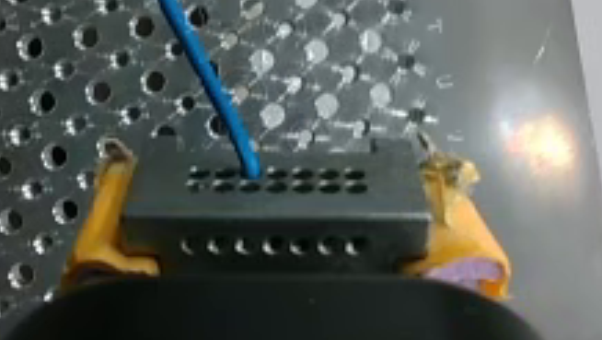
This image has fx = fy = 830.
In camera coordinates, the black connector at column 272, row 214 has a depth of 11 centimeters.
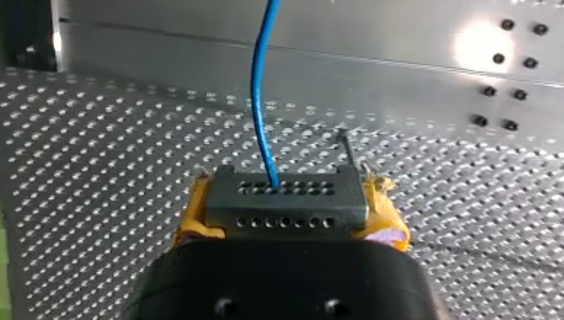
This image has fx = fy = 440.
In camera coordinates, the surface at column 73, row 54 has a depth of 45 centimeters.
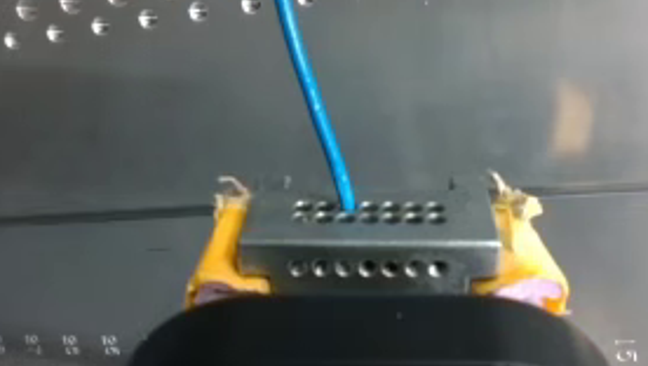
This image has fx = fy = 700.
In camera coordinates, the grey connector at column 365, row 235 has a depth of 11 centimeters.
